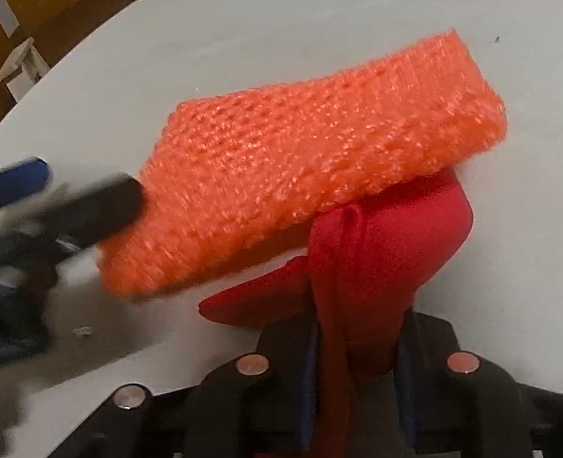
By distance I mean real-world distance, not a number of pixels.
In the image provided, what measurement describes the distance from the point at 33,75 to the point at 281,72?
195.9cm

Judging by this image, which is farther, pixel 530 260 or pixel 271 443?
pixel 530 260

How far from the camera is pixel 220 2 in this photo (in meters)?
0.32

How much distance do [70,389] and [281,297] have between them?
0.351ft

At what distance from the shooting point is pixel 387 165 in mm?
108

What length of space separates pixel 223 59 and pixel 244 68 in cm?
2.6

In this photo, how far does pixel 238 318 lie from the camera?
0.13m

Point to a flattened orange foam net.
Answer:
[316, 155]

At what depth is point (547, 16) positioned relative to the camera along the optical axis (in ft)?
0.59

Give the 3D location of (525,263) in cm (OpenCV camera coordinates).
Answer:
(7.9, 1.3, 11.7)

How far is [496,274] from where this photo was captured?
11.8cm

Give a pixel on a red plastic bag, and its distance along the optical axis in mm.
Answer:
(409, 234), 104 mm

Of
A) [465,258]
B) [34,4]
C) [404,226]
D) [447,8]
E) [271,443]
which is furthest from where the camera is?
[34,4]

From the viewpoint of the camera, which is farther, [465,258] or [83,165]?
[83,165]

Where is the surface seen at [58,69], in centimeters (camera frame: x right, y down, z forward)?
(-24.5, -15.7, 36.4)

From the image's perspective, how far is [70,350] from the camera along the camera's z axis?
158mm

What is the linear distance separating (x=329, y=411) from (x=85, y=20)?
9.981 ft

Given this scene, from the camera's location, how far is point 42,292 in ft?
0.29

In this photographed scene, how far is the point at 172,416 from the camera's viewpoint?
0.07 m
